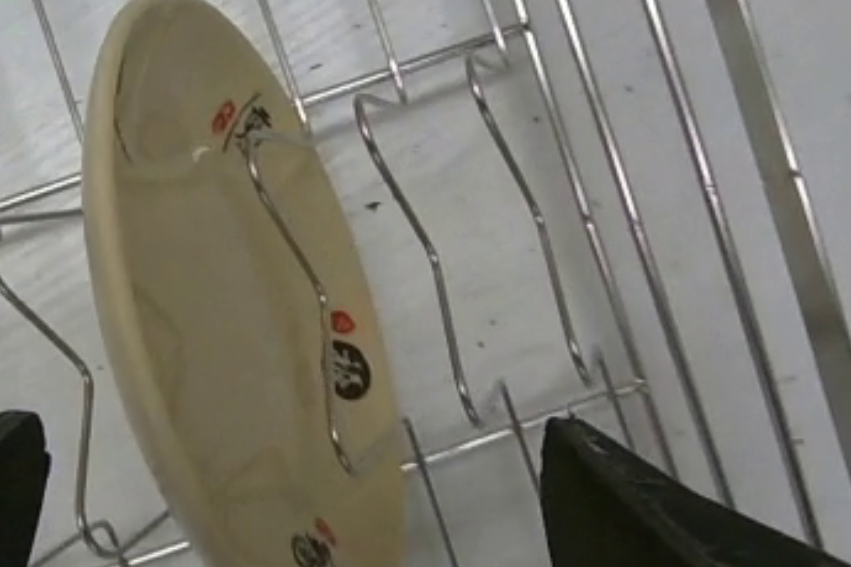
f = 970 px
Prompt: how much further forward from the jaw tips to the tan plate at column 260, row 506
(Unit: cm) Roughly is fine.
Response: Roughly 1 cm

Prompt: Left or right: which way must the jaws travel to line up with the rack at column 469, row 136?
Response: Right

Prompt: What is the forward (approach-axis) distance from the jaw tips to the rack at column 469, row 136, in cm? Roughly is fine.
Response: Roughly 15 cm

